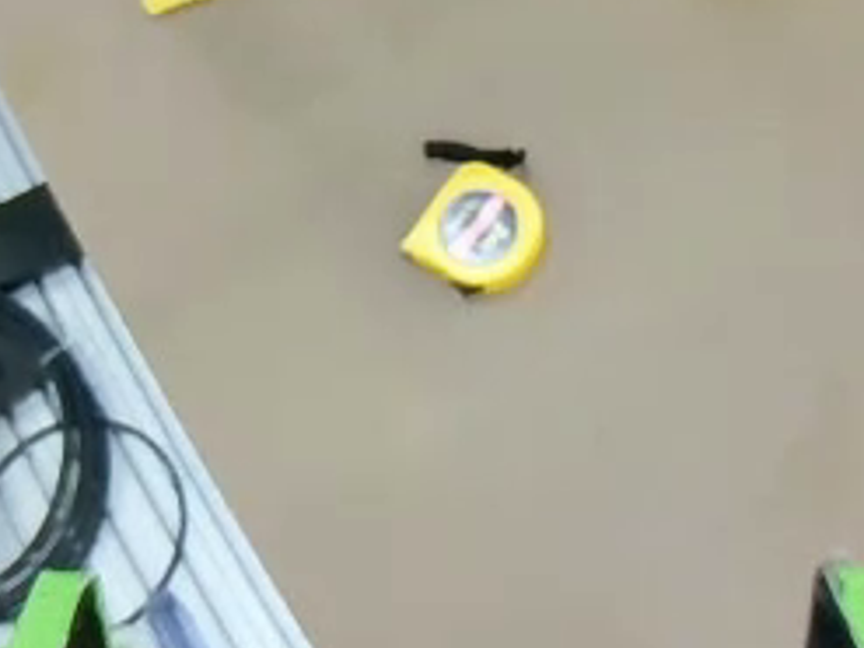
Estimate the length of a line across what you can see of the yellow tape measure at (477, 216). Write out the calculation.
Actual size ≈ 7.1 cm
Edge pixels: (466, 292), (487, 153)
Apparent size = sqrt((487 - 466)^2 + (292 - 153)^2) = 141 px
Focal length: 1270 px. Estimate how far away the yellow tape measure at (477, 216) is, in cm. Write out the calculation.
Distance = focal length * actual size / apparent size = 1270 * 7.1 / 141 = 64.0 cm
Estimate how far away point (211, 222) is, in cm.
66.4
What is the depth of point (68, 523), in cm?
75.2
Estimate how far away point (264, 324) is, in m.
0.640
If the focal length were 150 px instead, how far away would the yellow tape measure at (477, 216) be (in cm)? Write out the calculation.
Distance = focal length * actual size / apparent size = 150 * 7.1 / 141 = 7.6 cm
